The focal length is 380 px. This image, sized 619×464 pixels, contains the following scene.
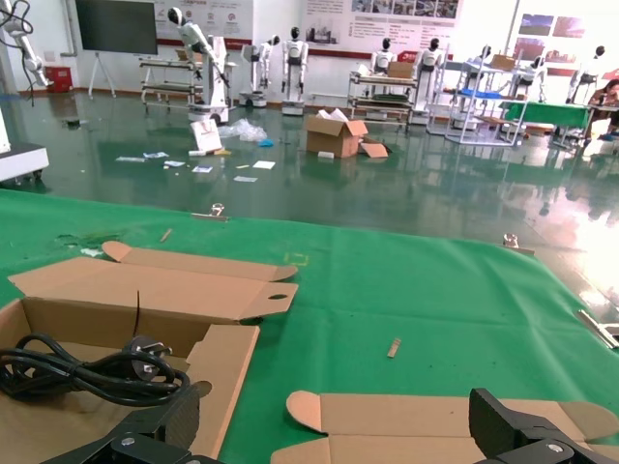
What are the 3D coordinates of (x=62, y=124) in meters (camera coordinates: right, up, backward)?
(-3.043, 1.349, -4.578)

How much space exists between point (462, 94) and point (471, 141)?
638mm

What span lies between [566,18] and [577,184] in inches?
96.76

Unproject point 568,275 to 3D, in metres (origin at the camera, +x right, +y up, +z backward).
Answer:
(1.563, -0.246, -2.285)

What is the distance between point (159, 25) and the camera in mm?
5618

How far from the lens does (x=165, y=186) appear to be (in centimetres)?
312.4

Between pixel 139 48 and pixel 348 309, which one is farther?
pixel 139 48

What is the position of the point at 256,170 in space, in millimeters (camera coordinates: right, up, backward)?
(-520, 608, -3605)

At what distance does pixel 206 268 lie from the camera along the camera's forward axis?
0.58 metres

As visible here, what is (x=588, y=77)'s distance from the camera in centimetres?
485.9

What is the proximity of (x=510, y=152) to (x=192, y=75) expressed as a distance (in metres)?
4.48

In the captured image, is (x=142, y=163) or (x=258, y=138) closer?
(x=142, y=163)

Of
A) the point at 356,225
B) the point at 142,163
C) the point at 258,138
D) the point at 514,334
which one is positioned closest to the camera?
the point at 514,334

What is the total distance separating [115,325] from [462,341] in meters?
0.40

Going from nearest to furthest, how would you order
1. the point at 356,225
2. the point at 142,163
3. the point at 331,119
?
the point at 356,225 → the point at 142,163 → the point at 331,119

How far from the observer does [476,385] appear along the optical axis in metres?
0.40

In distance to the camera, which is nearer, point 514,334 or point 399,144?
point 514,334

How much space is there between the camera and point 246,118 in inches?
221.22

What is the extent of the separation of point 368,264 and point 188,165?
329.9 centimetres

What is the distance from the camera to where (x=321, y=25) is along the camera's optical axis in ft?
17.94

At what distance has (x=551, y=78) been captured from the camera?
198.16 inches

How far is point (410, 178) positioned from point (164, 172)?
2318mm

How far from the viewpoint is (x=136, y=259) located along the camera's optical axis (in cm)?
58.2
